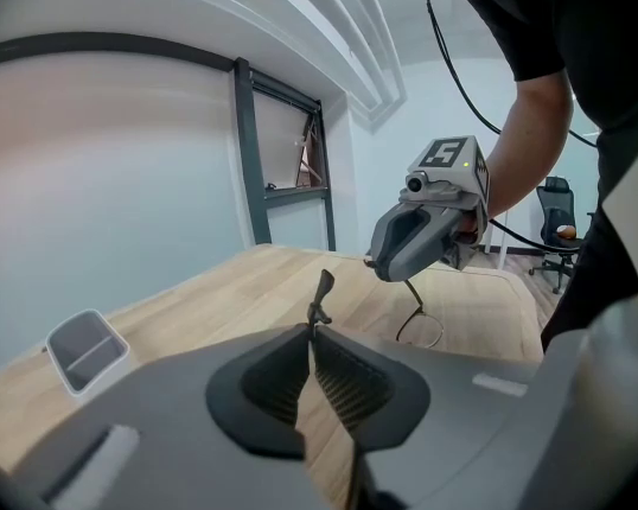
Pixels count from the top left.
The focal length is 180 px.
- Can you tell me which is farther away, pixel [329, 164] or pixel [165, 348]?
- pixel [329, 164]
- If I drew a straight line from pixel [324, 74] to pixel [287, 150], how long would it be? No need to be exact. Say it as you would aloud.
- sixty-nine centimetres
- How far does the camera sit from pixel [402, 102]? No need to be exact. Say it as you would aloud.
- one hundred seventy-eight centimetres
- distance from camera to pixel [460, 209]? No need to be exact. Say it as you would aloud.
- sixteen centimetres
